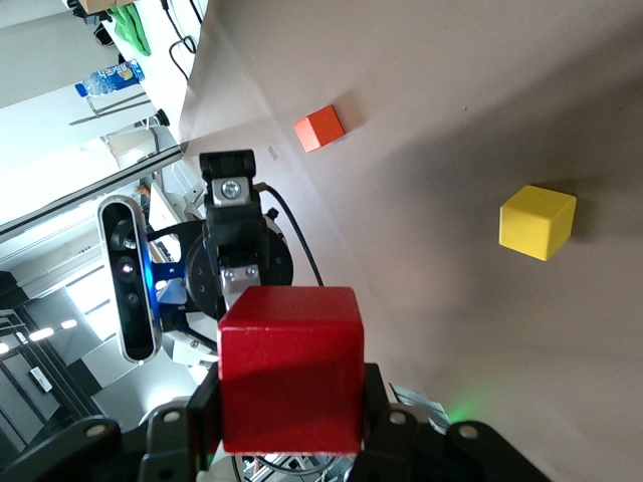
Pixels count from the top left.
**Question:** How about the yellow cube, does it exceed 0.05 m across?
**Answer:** yes

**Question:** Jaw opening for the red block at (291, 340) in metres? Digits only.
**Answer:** 0.050

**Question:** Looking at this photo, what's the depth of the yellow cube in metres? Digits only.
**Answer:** 0.341

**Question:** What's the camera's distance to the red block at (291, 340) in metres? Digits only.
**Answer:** 0.133

